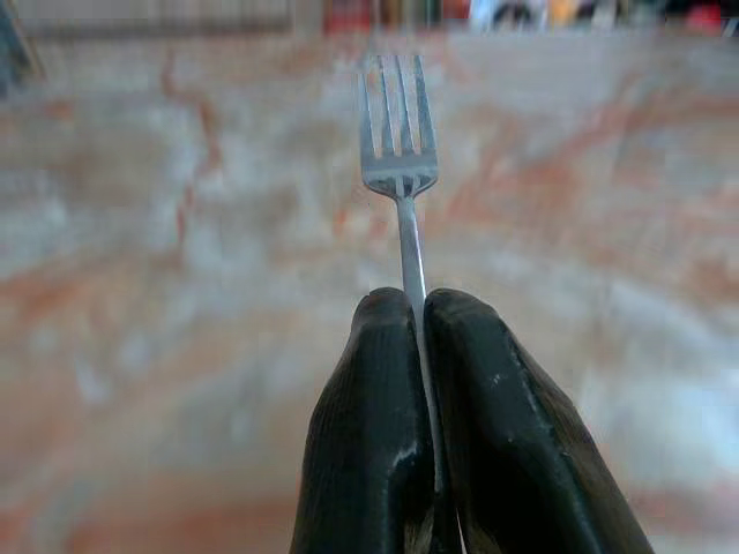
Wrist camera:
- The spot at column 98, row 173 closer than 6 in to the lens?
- Nope
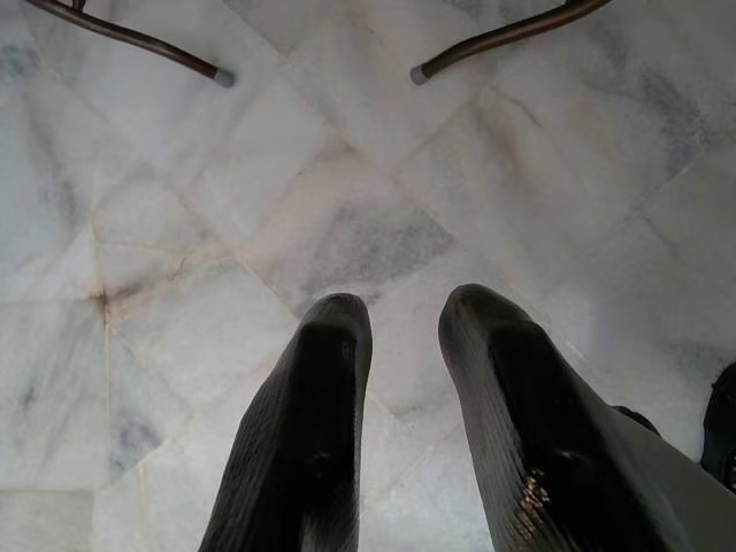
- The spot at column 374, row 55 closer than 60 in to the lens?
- Yep
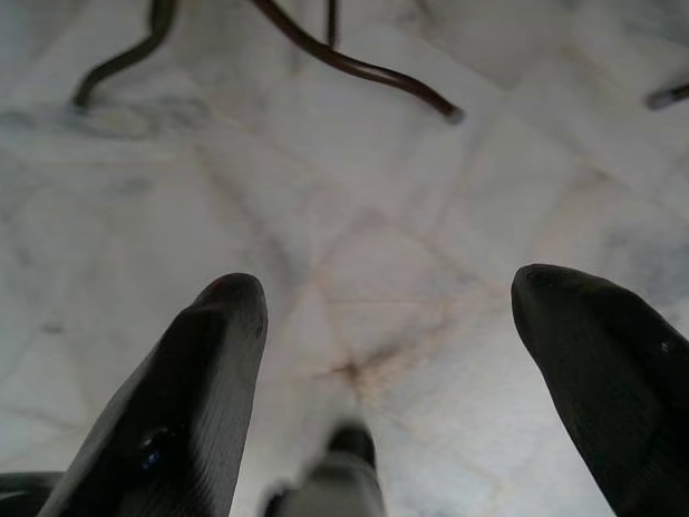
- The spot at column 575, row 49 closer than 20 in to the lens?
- Nope
